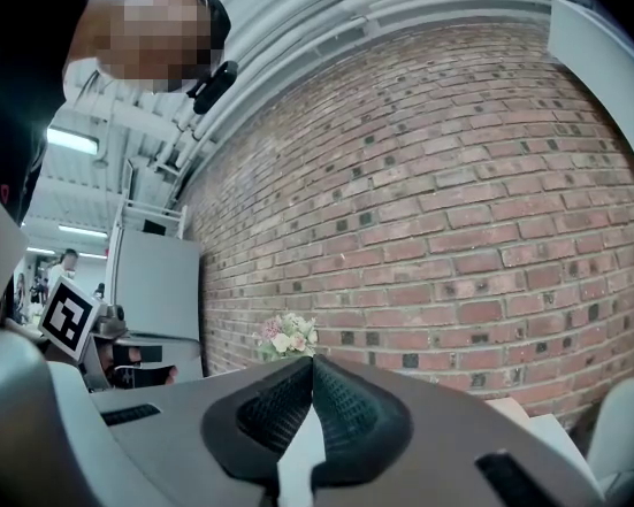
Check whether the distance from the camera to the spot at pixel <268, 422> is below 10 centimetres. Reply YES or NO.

YES.

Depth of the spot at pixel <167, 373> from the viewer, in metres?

0.152 metres.

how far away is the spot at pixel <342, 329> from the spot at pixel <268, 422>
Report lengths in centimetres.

48.6 centimetres.

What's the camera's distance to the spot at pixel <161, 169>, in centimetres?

160.7 centimetres.

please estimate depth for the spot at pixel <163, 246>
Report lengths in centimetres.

86.3 centimetres.

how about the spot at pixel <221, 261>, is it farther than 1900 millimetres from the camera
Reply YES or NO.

NO.

